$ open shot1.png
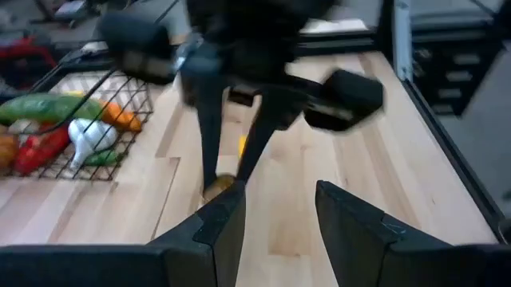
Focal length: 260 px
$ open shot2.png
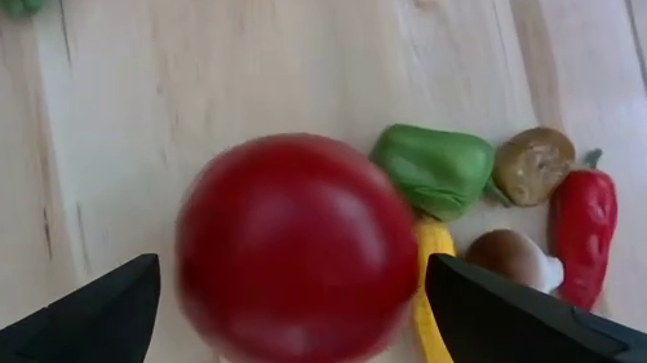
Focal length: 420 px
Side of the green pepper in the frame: right.
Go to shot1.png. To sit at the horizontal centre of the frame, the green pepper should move right.
